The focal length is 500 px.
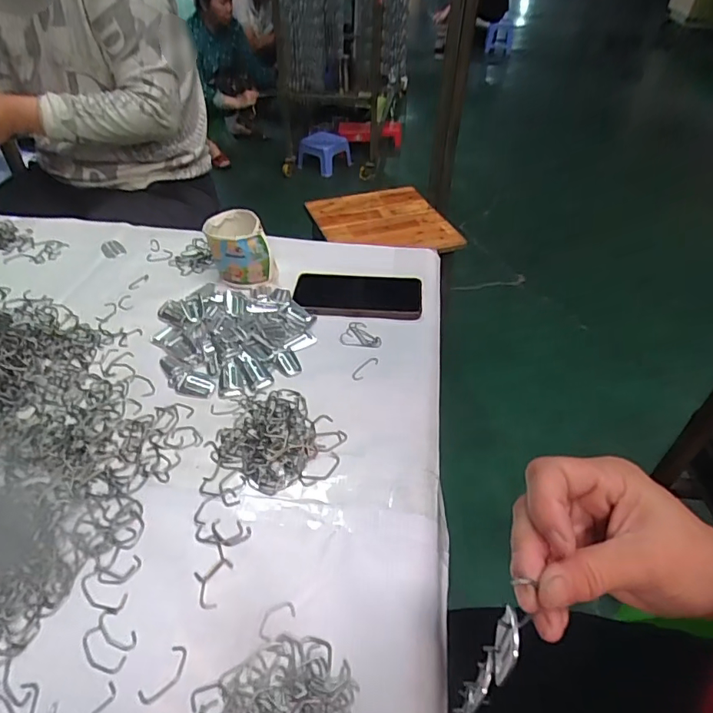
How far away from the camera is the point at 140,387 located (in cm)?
54.1

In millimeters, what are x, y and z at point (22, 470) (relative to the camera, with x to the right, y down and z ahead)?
(-310, 106, 460)

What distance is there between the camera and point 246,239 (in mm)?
641

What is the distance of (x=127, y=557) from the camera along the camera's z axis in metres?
0.405

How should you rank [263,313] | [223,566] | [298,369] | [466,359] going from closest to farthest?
[223,566] < [298,369] < [263,313] < [466,359]

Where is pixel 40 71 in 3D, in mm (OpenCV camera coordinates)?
(-539, -486, 844)

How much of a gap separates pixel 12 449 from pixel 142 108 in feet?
1.989

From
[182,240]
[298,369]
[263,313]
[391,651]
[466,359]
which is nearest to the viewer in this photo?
[391,651]

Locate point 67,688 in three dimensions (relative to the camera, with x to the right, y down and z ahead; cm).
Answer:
(-19.8, 22.7, 33.9)

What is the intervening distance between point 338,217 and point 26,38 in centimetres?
65.1

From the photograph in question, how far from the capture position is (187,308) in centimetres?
62.6

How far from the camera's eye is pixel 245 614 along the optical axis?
37.3 centimetres

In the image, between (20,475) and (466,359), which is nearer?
(20,475)

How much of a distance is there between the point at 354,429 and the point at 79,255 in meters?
0.531

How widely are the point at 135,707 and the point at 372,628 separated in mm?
167

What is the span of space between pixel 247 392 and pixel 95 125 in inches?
23.18

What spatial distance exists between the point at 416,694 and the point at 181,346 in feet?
1.401

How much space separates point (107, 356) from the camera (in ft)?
1.899

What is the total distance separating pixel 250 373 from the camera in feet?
1.804

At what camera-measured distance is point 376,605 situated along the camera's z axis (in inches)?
14.88

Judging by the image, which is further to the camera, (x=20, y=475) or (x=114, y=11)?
(x=114, y=11)

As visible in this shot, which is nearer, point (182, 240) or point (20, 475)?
point (20, 475)

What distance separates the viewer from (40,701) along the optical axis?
33.3 cm
